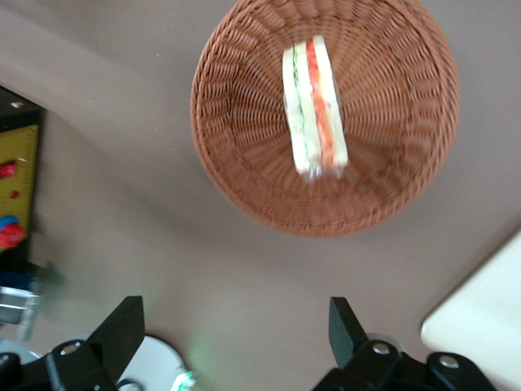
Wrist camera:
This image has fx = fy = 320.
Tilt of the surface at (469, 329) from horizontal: 0°
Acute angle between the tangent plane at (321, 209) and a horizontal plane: 48°
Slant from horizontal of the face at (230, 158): 57°
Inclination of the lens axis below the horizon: 63°
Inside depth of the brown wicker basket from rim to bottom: 1.8 in
